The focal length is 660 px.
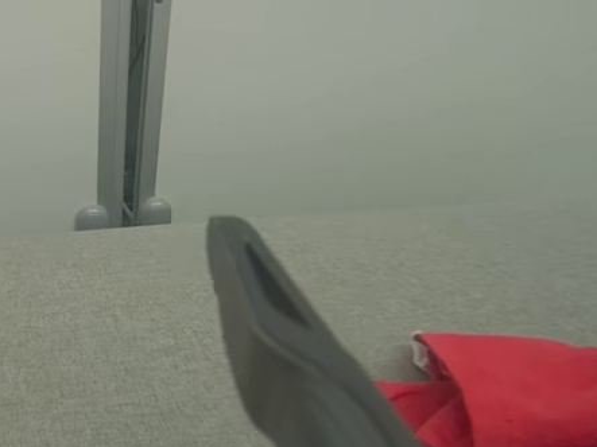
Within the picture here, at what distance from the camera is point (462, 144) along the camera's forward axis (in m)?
0.910

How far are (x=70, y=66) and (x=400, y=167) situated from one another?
17.13 inches

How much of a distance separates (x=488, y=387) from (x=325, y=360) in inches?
8.99

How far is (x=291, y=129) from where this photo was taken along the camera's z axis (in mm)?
810

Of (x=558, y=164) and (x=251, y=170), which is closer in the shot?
(x=251, y=170)

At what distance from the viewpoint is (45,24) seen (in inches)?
24.63

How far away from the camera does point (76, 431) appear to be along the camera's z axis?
28.0cm

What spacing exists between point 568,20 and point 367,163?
0.276 m

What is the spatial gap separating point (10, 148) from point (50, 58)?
110 millimetres

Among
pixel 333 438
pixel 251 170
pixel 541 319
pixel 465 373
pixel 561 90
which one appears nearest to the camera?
pixel 333 438

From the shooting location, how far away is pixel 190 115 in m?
0.753

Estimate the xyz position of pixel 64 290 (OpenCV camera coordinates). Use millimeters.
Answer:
(-136, 41, 378)

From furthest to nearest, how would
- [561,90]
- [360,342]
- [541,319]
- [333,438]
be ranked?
1. [561,90]
2. [541,319]
3. [360,342]
4. [333,438]

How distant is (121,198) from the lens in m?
0.762

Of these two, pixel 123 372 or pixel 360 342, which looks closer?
pixel 123 372

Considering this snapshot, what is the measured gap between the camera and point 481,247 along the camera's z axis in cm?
52.2

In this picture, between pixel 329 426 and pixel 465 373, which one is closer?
pixel 329 426

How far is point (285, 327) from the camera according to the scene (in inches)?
3.50

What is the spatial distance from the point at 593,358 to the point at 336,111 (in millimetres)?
523

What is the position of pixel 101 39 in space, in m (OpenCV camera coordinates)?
(-0.198, -0.194, 0.660)

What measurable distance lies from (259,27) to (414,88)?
0.210m

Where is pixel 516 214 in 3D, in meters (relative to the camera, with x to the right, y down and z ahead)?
(0.164, -0.009, 0.593)

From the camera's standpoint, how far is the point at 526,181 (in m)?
0.972
